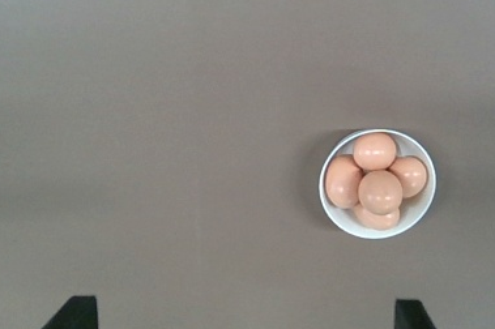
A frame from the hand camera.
- Gripper fixed: must the bowl seen at (413, 209) move left to align with it? (Y/N)
= Y
- To put the bowl seen at (413, 209) at the egg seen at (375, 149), which way in the frame must it move? Answer with up or down.
= up
- gripper left of the egg? (Y/N)
= Y
